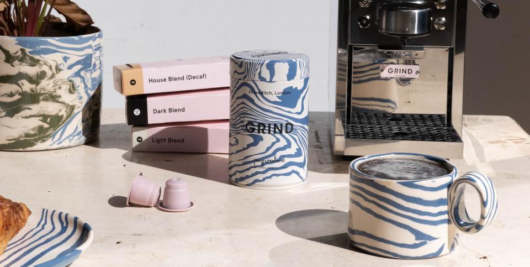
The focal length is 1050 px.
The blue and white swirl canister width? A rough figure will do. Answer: Around 0.08 m, I'd say.
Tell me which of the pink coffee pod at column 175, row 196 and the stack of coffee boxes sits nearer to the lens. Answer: Looks like the pink coffee pod.
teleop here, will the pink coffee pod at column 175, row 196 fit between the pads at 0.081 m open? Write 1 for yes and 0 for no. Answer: 1
